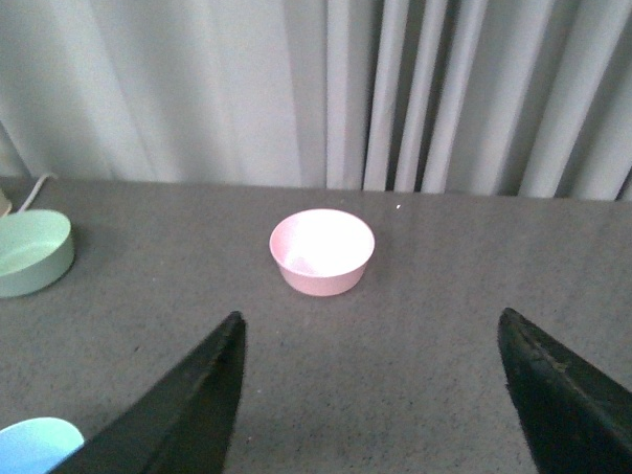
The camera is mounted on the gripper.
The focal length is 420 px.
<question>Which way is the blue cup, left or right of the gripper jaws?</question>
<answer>Left</answer>
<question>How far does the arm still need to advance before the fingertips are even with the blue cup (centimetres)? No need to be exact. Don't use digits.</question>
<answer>Nine centimetres</answer>
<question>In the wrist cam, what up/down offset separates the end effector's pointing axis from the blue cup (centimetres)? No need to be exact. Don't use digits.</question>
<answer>Nineteen centimetres down</answer>
